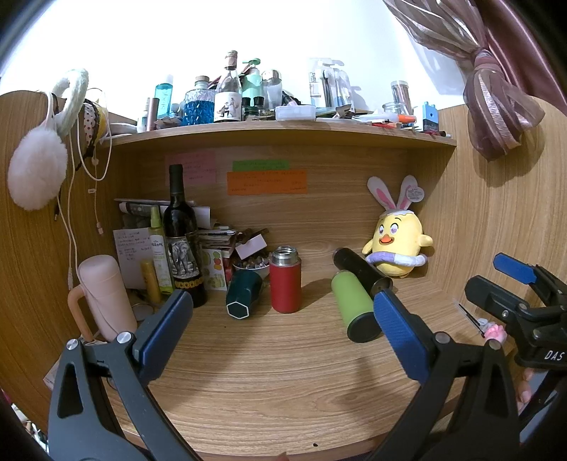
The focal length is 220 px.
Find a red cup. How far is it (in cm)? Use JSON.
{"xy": [285, 284], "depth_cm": 39.5}
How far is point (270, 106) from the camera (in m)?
0.409
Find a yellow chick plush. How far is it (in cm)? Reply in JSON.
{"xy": [397, 245], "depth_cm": 48.8}
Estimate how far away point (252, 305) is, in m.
0.401
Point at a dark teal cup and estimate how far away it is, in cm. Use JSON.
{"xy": [245, 296], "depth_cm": 38.9}
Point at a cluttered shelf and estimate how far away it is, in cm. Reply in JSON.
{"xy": [276, 128], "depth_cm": 32.6}
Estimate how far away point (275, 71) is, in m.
0.390
